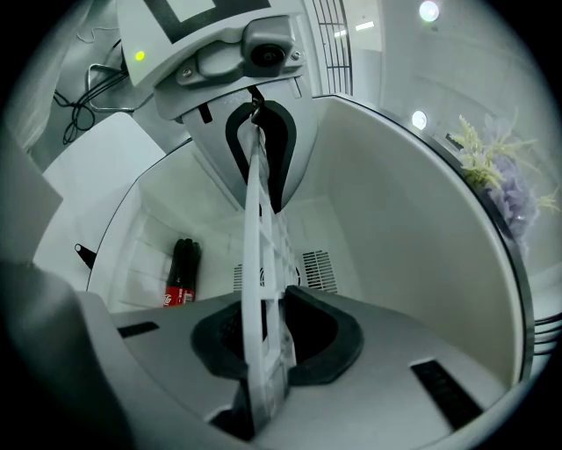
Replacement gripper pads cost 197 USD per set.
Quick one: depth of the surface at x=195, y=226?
Looks like 332 mm.

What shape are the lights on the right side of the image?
Small and round

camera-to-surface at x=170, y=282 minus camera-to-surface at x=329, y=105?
Looks like 71 mm.

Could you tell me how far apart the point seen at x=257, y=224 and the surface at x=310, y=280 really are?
186 mm

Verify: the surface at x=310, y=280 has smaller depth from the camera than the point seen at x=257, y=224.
Nope.

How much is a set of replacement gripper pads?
A set costs 197 USD.

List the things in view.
A white bin, a white slotted piece, gray and black gripper parts, a device with a camera lens, a dark and red item, black cables and pale purple and yellow flowers.

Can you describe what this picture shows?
A fisheye view from a gripper holding a thin white slotted piece over a white bin, with a second device facing it and a dark and red item lying inside the bin.

